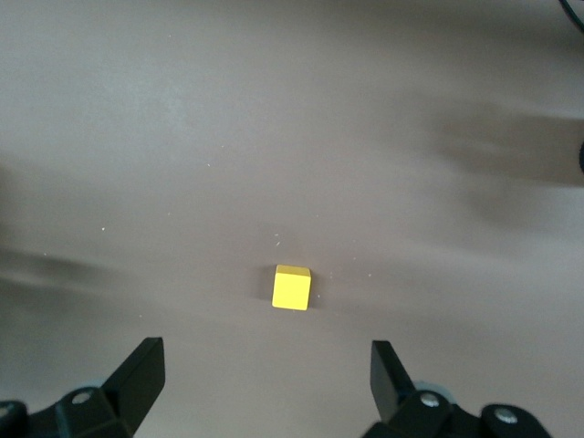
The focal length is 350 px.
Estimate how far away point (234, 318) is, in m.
0.556
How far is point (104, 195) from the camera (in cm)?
53.5
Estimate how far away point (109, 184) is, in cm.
53.3
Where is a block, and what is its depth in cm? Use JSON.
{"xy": [292, 287], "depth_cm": 49.9}
